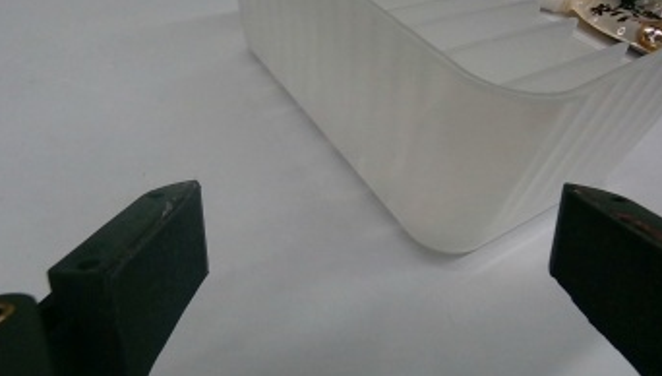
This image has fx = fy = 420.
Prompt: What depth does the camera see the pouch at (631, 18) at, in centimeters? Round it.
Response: about 33 centimeters

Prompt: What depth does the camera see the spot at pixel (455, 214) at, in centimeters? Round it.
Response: about 16 centimeters

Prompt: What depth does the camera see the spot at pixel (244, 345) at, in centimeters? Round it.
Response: about 16 centimeters

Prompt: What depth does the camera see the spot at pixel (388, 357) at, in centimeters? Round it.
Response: about 16 centimeters

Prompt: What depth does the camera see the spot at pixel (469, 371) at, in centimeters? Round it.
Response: about 16 centimeters

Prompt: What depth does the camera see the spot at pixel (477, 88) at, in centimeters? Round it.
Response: about 12 centimeters

